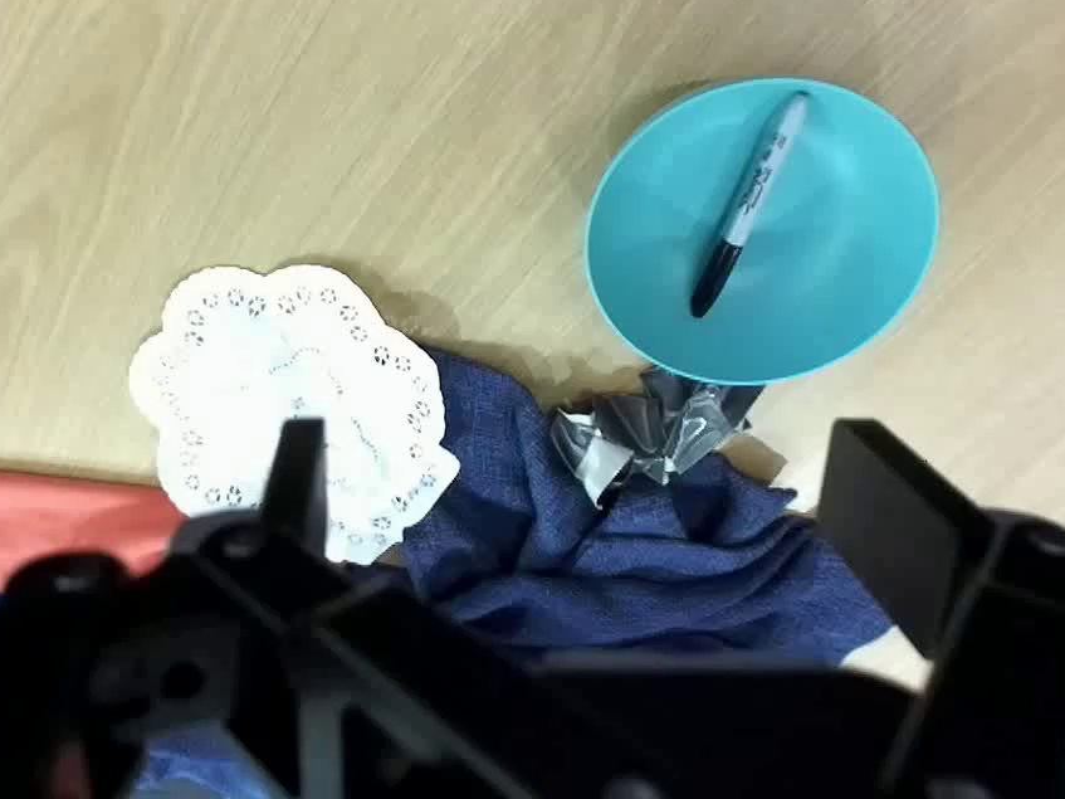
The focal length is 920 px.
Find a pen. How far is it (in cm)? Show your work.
Position in the image: (785, 127)
Edges: (691, 314), (801, 91)
Span in the image = sqrt((801 - 691)^2 + (314 - 91)^2) = 249 px
True span: about 13.1 cm
Depth = focal length * true span / span in the image = 920 * 13.1 / 249 = 48.4 cm
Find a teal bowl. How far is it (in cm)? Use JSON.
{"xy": [835, 256], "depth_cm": 51.8}
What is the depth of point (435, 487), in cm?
62.0
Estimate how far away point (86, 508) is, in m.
0.694
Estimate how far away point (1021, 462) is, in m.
0.582
